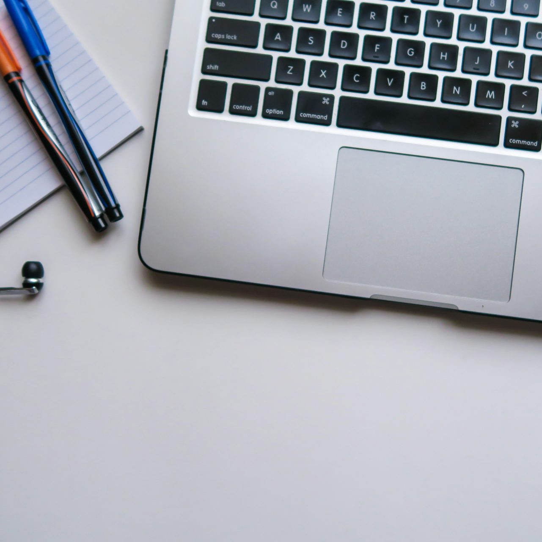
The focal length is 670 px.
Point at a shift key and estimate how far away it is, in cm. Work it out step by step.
Position in the image: (237, 64)
Edges: (203, 60), (270, 68)
Size in pixels = √((270 − 203)² + (68 − 60)²) = 67 px
Physical size ≈ 3.9 cm
Distance = focal length × physical size ÷ size in pixels = 670 × 3.9 ÷ 67 = 39.0 cm
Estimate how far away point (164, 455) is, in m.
0.40
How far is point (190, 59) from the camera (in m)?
0.39
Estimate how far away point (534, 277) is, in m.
0.39
